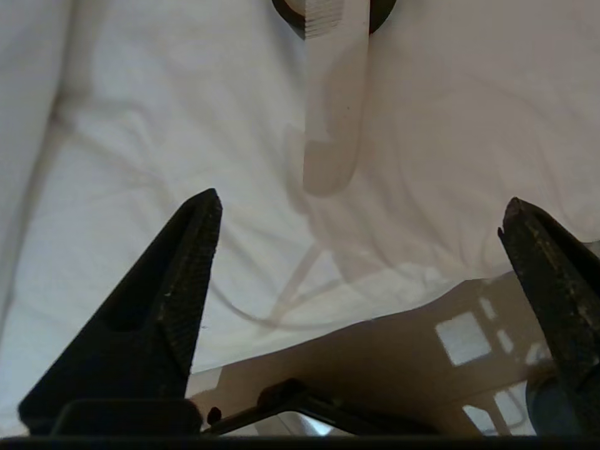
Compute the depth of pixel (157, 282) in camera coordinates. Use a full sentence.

The camera is separated from pixel (157, 282) by 9.0cm.

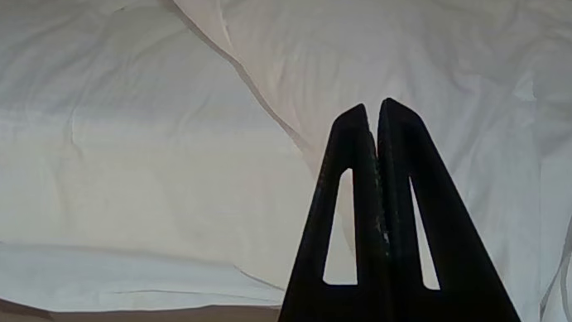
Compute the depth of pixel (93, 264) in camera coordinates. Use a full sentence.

The camera is separated from pixel (93, 264) by 64.5cm.

